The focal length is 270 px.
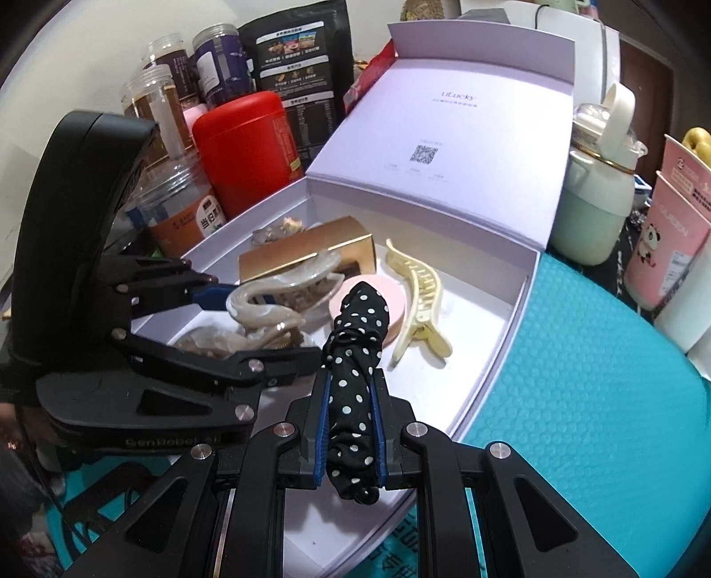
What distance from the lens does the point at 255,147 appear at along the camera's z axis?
0.710 feet

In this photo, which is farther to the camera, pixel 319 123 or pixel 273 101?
pixel 319 123

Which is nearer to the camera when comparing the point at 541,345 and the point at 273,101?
the point at 541,345

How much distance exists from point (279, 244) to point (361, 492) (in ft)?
0.582

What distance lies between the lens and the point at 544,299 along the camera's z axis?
0.178m

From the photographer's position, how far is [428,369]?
6.40 inches

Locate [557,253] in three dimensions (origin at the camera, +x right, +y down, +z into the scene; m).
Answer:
(0.215, -0.052, 0.221)

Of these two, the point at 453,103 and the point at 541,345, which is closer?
the point at 541,345

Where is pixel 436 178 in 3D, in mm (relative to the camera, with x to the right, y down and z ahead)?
(64, -93, 183)

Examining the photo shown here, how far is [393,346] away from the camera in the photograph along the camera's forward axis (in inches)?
6.94

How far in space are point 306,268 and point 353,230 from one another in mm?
56

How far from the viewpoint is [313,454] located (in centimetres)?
6.8

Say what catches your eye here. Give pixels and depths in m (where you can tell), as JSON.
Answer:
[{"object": "mint bottle", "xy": [595, 209]}, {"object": "black polka-dot scrunchie", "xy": [356, 364], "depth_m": 0.109}, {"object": "box lid", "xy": [444, 133], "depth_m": 0.188}, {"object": "gold box", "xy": [305, 254], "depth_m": 0.191}, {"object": "black pouch", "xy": [298, 70], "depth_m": 0.232}, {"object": "pink round compact", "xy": [396, 303], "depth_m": 0.173}]

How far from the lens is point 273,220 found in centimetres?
24.2

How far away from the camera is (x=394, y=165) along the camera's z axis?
0.201m

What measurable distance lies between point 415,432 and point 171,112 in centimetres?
30.1

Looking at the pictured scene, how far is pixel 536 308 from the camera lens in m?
0.175

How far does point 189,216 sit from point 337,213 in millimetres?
145
